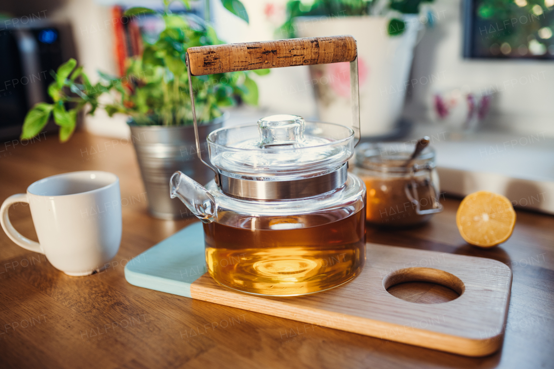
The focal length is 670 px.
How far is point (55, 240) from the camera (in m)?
0.610
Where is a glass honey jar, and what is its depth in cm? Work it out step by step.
Position in the image: (398, 183)
Edge pixels: (369, 143), (425, 221)
Apparent size = √((425 − 369)² + (221 − 143)²) = 96 px
Physical size ≈ 10.0 cm
Distance = focal length × physical size / apparent size = 670 × 10.0 / 96 = 69.8 cm
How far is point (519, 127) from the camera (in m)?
0.914
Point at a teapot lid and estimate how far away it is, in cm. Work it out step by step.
Position in the image: (281, 157)
Edge pixels: (210, 161), (352, 153)
Apparent size = √((352 − 210)² + (161 − 153)²) = 142 px
Physical size ≈ 12.3 cm
Distance = focal length × physical size / apparent size = 670 × 12.3 / 142 = 58.0 cm
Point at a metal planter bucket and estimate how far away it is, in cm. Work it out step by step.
Position in the image: (169, 161)
Edge pixels: (156, 217), (180, 126)
Apparent size = √((180 − 156)² + (217 − 126)²) = 94 px
Physical size ≈ 10.4 cm
Distance = focal length × physical size / apparent size = 670 × 10.4 / 94 = 74.1 cm
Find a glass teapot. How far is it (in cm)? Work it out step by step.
Position in the image: (278, 195)
Edge pixels: (261, 43), (290, 295)
Apparent size = √((290 − 261)² + (295 − 43)²) = 254 px
Physical size ≈ 21.8 cm
Distance = focal length × physical size / apparent size = 670 × 21.8 / 254 = 57.5 cm
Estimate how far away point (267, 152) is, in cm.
57.7
